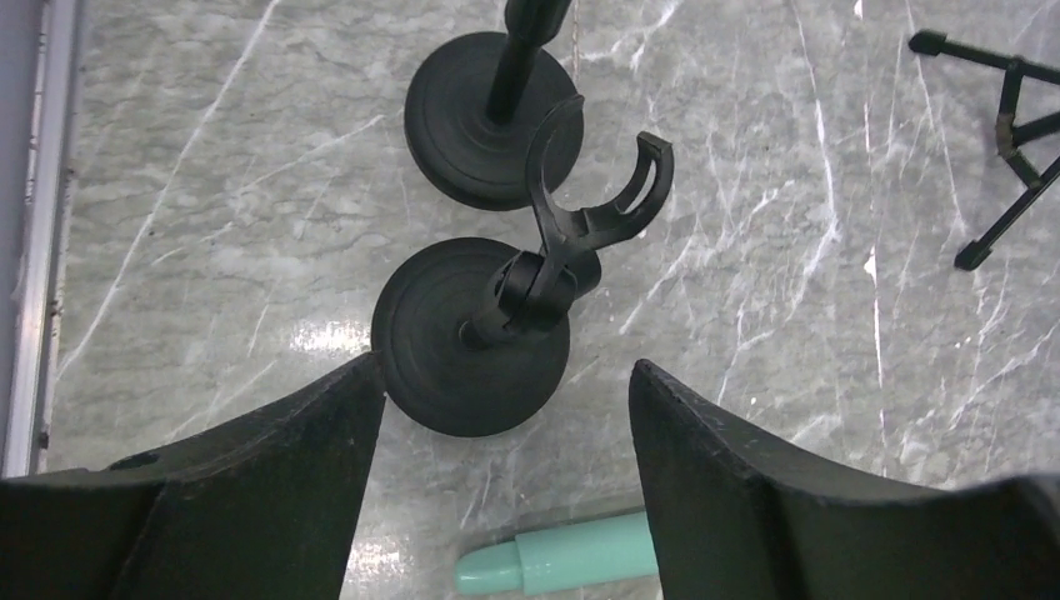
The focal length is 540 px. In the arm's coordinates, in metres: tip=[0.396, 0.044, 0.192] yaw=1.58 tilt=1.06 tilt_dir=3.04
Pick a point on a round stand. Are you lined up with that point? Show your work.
Round stand: at (469, 393)
Where the gripper would land if it went straight down: (461, 378)
Error right in the image ≈ 0.005 m
Error up in the image ≈ -0.008 m
Image right, in the arm's axes = (cos(yaw), sin(yaw)) = (cos(1.58), sin(1.58)) = (-0.009, 1.000)
Image up, in the arm's axes = (-sin(yaw), cos(yaw)) = (-1.000, -0.009)
Move = error right * image right + error up * image up = 0.005 * (-0.009, 1.000) + (-0.008) * (-1.000, -0.009) = (0.008, 0.005) m
New position = tip + move = (0.396, 0.044) + (0.008, 0.005) = (0.404, 0.049) m
Distance to move = sqrt(0.008^2 + 0.005^2) = 0.009 m
Lined up (within 0.02 m)? 0.009 < 0.02, so yes
